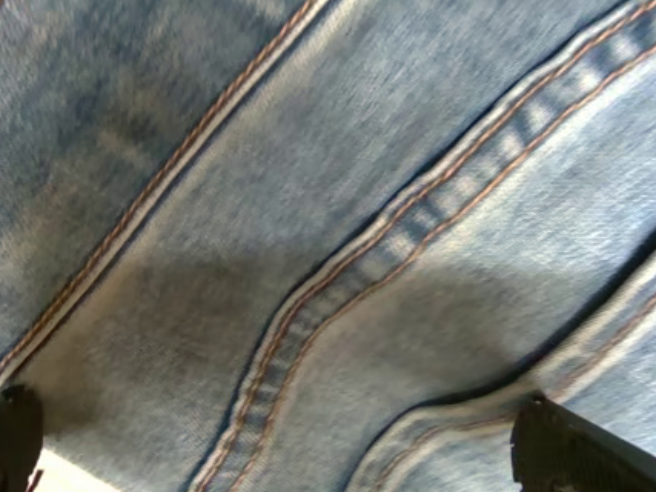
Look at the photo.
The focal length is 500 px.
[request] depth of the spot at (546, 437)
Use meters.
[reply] Roughly 0.090m from the viewpoint.
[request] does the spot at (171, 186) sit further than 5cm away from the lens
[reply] Yes.
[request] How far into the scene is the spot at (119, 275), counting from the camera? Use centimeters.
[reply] Its depth is about 10.7cm.
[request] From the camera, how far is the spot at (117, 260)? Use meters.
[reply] Roughly 0.107m from the viewpoint.
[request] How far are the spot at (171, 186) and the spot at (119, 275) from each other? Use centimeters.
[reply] Straight line: 2.3cm.
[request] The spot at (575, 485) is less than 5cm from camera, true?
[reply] No.
